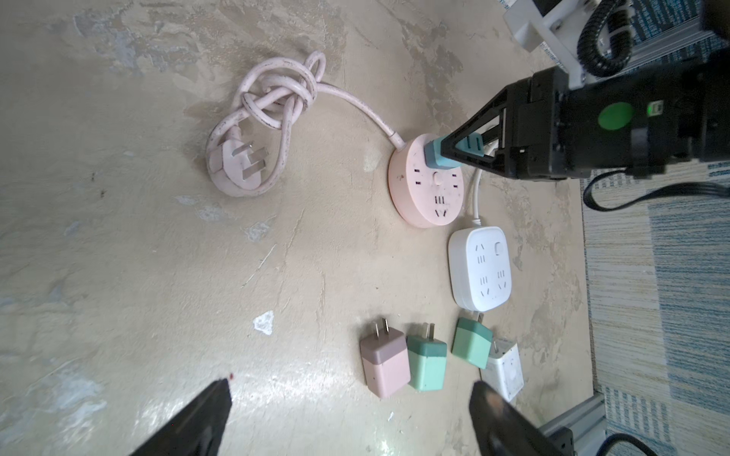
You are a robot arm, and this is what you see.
Prompt: If someone blew on the white square power strip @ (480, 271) from the side facing away from the middle of the photo, which way would it drift in the image, left or right?
Response: left

Prompt: After mirroring the image top-to-bottom, is the white square power strip on the right or left side?
Response: right

